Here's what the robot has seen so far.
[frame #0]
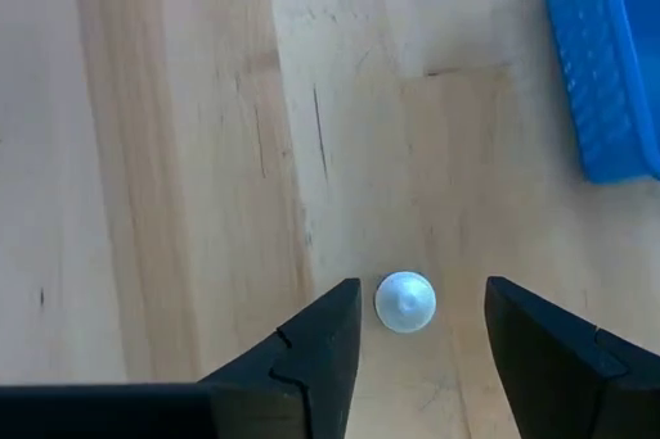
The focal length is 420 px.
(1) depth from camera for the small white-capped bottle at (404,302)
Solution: Roughly 11.7 centimeters.
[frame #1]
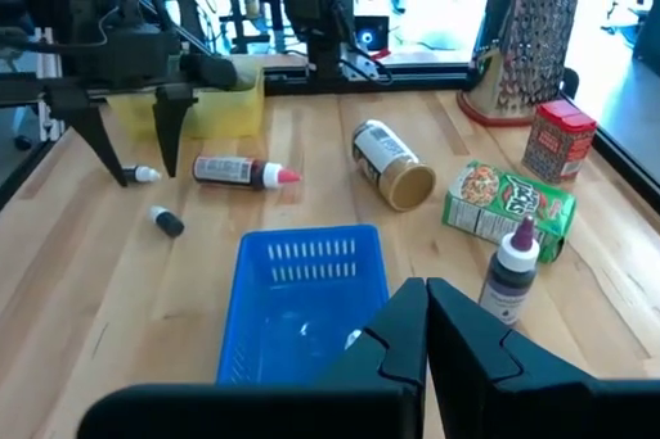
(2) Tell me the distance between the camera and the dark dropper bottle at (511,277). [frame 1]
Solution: That's 30.1 centimeters.
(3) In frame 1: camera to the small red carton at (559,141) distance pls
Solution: Close to 49.0 centimeters.
